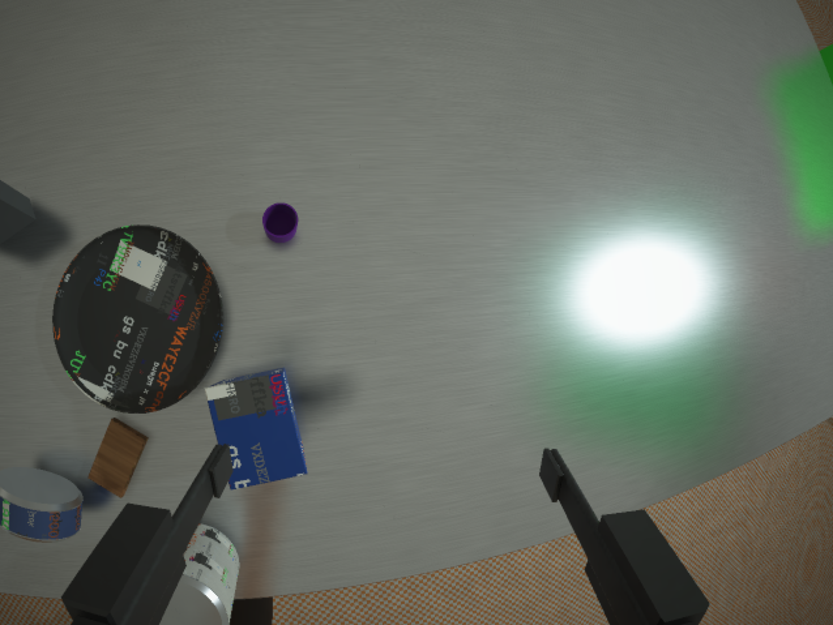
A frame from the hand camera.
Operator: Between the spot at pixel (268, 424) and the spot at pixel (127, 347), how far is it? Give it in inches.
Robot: About 6 inches.
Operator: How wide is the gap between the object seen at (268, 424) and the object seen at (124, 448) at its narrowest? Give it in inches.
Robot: About 3 inches.
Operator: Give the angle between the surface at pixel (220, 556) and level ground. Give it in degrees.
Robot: About 90°.
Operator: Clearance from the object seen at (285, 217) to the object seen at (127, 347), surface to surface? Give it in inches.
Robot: About 2 inches.
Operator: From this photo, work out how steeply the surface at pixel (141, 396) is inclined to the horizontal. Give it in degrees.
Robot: About 23°.
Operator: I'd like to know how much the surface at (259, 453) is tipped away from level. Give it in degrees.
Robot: About 0°.
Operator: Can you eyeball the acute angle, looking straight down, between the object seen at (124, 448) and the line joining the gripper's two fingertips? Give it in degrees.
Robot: About 64°.
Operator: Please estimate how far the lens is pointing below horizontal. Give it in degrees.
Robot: About 74°.
